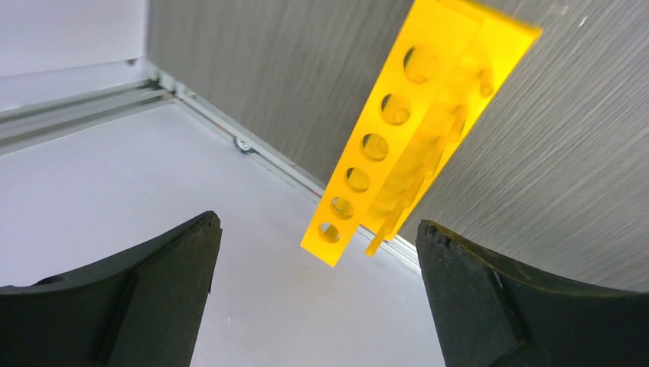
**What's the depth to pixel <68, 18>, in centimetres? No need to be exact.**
34 cm

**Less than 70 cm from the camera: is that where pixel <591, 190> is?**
Yes

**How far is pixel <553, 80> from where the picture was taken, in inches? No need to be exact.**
10 in

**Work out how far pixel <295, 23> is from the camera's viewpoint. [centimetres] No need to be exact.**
32 cm

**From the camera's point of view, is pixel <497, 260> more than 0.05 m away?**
Yes

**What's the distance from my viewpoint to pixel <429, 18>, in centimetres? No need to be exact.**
19 cm

